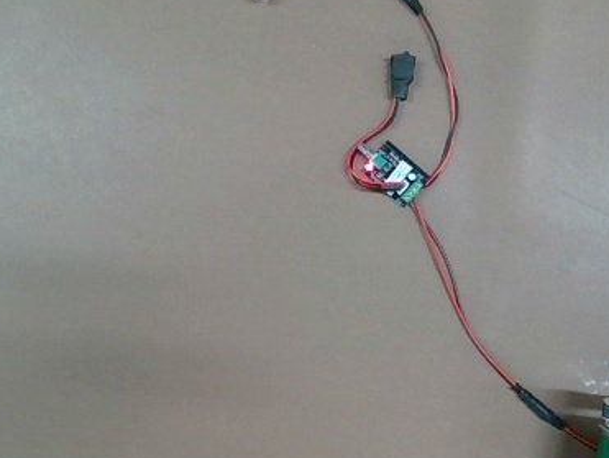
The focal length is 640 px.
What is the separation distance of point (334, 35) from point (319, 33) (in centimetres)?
1.3

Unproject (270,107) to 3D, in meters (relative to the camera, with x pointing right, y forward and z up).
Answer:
(-0.029, 0.559, 0.103)

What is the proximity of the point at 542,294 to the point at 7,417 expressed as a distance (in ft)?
1.62

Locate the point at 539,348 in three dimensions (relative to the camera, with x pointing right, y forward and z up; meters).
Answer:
(0.210, 0.550, -0.107)

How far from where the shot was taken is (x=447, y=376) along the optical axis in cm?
55.6

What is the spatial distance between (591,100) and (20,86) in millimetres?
492

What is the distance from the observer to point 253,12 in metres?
0.56

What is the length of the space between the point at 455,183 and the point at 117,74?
1.002 ft

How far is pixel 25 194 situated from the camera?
573 mm

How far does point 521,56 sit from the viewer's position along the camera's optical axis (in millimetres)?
546

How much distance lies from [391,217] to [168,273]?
0.663ft

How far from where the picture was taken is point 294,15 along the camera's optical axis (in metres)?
0.56

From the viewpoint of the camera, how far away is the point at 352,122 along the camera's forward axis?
1.822 ft

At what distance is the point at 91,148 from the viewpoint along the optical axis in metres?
0.57

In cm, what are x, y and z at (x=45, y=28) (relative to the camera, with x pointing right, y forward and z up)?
(-21.9, 56.9, 16.9)

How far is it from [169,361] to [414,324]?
221mm

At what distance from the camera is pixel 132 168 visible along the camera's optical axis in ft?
1.86

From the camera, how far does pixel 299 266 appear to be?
561 millimetres
